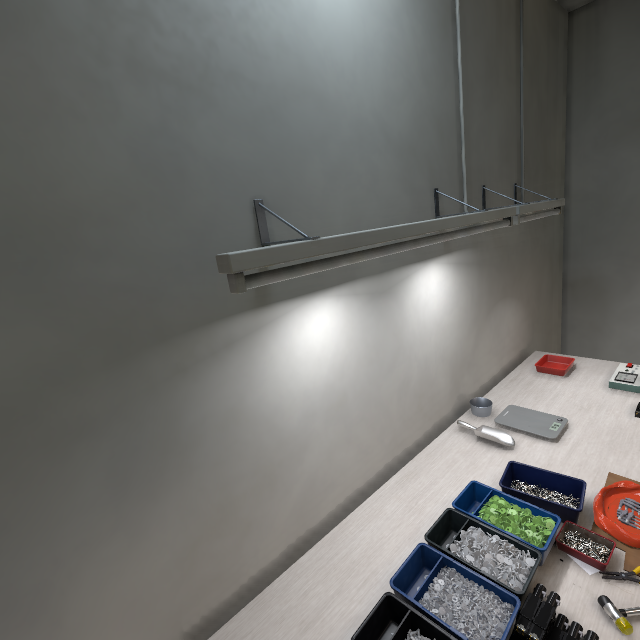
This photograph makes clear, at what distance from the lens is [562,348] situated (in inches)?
101.16

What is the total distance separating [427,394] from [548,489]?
1.577ft

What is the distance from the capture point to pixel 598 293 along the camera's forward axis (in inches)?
91.72

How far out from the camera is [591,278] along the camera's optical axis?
7.664ft

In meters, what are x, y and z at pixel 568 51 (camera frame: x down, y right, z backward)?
(-1.584, 1.466, -2.128)

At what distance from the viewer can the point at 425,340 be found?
1380 mm

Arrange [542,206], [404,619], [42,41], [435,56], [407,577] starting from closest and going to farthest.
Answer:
[42,41] → [404,619] → [407,577] → [435,56] → [542,206]

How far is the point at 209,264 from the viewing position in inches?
30.68

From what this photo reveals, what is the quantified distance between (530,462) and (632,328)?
65.70 inches

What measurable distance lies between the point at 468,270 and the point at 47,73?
1469 mm

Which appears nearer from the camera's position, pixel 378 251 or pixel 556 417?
pixel 378 251

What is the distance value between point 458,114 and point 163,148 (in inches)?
46.60

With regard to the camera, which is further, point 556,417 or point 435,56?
point 556,417

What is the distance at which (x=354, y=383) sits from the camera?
1129 millimetres

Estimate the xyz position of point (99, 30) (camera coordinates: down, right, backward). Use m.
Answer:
(-0.492, -0.375, -0.613)

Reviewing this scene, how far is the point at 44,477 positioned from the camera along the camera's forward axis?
0.617 metres

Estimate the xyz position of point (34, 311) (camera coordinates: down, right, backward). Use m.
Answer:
(-0.014, -0.466, -0.588)

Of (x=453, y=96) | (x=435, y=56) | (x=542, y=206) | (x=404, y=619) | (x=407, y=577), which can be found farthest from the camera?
(x=542, y=206)

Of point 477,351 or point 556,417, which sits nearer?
point 556,417

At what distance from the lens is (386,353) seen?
122.4cm

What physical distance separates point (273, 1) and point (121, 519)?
1.160m

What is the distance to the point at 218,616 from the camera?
87.3cm

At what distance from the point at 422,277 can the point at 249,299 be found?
731 mm
